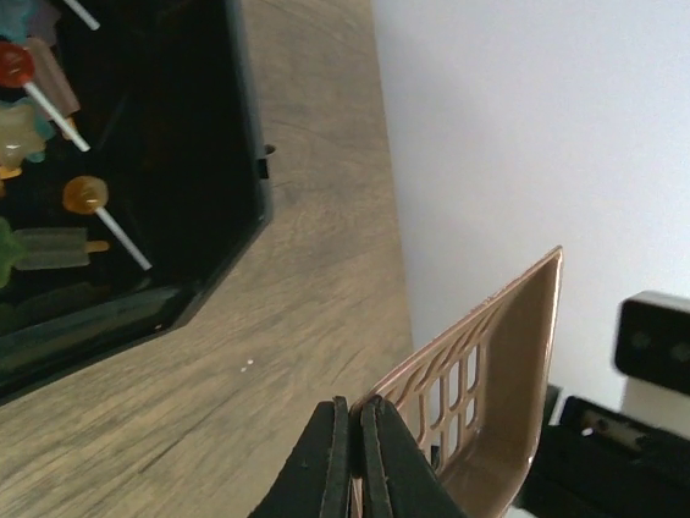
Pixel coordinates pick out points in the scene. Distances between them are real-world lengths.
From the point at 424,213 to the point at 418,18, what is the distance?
0.766ft

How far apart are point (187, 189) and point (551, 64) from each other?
48.9cm

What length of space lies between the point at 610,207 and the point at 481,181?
5.73 inches

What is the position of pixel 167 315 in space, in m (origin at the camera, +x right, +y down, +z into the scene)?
(-0.064, 0.021, 0.174)

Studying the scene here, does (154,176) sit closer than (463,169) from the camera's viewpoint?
Yes

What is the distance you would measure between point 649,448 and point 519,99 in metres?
0.426

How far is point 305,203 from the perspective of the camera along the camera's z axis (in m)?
0.363

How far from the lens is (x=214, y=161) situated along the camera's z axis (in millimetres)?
169

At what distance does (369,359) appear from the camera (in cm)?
46.4

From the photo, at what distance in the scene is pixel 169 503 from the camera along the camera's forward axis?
8.67 inches

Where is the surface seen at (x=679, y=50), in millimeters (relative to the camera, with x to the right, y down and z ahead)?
(343, -213, 477)

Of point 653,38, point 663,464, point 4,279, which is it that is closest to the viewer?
point 4,279

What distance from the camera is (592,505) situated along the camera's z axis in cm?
21.9

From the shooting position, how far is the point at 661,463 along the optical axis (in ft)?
0.693

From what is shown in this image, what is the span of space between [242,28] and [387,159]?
40.4 centimetres

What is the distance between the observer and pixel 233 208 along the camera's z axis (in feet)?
0.551

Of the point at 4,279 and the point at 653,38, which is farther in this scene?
the point at 653,38

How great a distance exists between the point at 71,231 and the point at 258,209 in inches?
2.84

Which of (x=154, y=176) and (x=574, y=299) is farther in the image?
(x=574, y=299)

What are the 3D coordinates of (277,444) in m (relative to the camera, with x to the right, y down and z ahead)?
(-0.043, 0.119, 0.308)

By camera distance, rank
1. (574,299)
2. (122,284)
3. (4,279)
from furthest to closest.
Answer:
1. (574,299)
2. (122,284)
3. (4,279)

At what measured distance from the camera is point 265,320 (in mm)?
302

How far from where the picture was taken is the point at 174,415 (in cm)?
22.6
